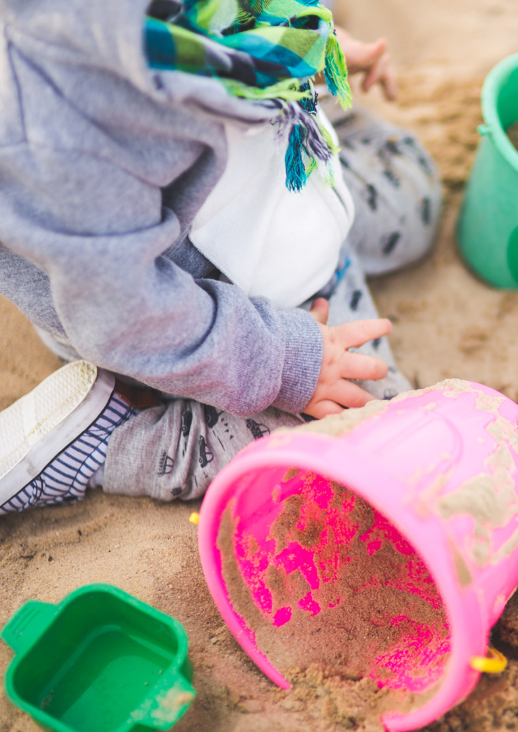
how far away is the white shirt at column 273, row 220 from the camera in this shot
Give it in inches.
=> 18.6 in.
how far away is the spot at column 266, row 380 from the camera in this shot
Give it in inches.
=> 17.7 in.
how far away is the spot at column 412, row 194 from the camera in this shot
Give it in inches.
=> 24.8 in.
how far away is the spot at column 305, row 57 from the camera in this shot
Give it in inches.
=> 16.0 in.
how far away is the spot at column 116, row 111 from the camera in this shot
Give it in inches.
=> 14.2 in.
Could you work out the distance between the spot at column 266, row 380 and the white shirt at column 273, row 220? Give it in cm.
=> 10.1 cm.
